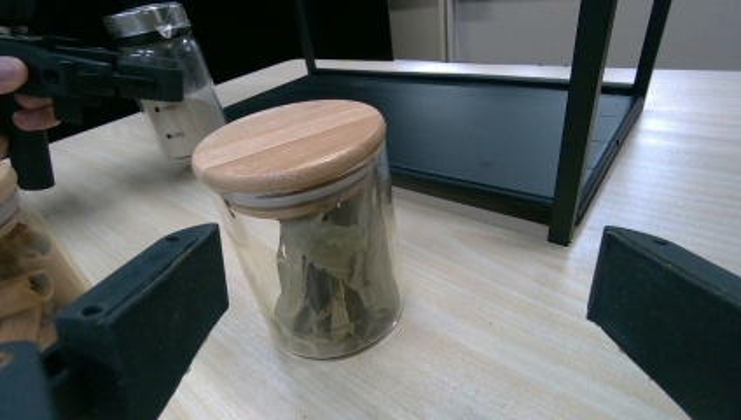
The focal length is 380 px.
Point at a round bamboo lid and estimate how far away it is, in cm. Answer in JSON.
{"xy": [278, 153], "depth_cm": 10.0}
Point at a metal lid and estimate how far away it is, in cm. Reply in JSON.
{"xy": [161, 18], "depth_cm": 29.1}
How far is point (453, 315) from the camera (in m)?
0.162
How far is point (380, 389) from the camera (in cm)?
13.9
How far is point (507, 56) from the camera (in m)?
1.590
